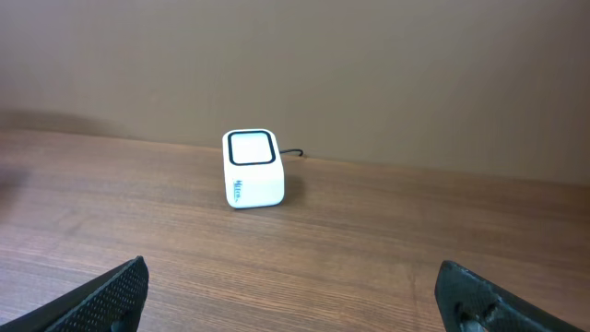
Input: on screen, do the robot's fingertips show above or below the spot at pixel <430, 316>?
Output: Above
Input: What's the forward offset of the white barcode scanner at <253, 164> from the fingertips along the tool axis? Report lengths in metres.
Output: About 0.352 m
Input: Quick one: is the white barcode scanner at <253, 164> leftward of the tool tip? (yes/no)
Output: Yes
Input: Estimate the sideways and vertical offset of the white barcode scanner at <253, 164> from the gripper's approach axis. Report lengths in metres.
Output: Left 0.063 m, down 0.121 m
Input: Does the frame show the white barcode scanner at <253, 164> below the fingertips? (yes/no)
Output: No
